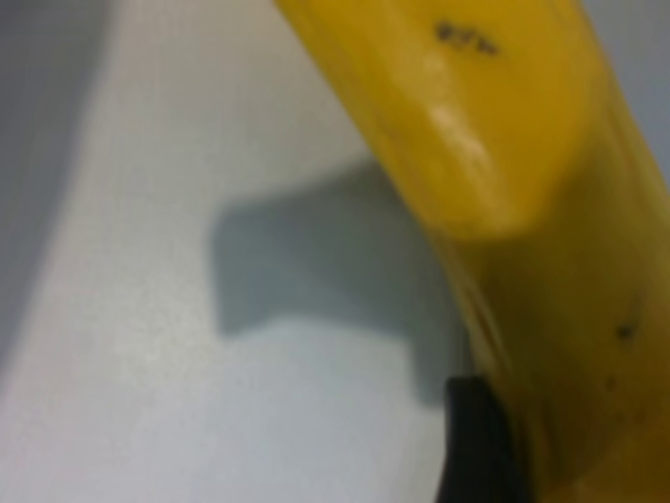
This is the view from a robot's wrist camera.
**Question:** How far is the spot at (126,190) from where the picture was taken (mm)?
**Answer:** 109 mm

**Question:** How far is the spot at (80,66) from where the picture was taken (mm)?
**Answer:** 105 mm

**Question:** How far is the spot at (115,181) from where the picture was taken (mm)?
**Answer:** 109 mm

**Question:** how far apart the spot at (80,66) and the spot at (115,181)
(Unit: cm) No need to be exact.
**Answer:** 2 cm

